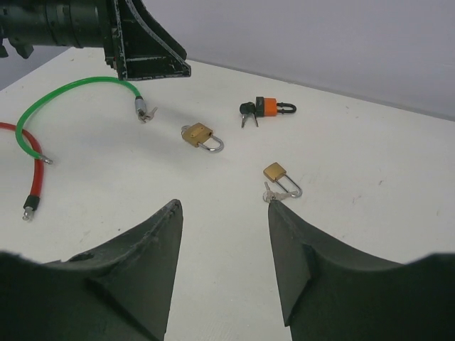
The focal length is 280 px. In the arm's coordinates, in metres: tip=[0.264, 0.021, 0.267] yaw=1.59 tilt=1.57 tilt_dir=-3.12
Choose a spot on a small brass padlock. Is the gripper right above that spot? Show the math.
Small brass padlock: at (276, 172)
Where the gripper would land: (245, 314)
Gap right in the image ≈ 0.060 m
Gap up in the image ≈ 0.213 m
Image right, in the arm's axes = (cos(yaw), sin(yaw)) = (cos(1.59), sin(1.59)) = (-0.019, 1.000)
Image up, in the arm's axes = (-sin(yaw), cos(yaw)) = (-1.000, -0.019)
Move = gap right · image right + gap up · image up = 0.060 · (-0.019, 1.000) + 0.213 · (-1.000, -0.019) = (-0.214, 0.056) m
Goal = tip + move = (0.264, 0.021) + (-0.214, 0.056) = (0.050, 0.077) m
Distance to move = √((-0.214)² + 0.056²) = 0.221 m
Lined up (within 0.02 m)? 0.221 ≥ 0.02, so no
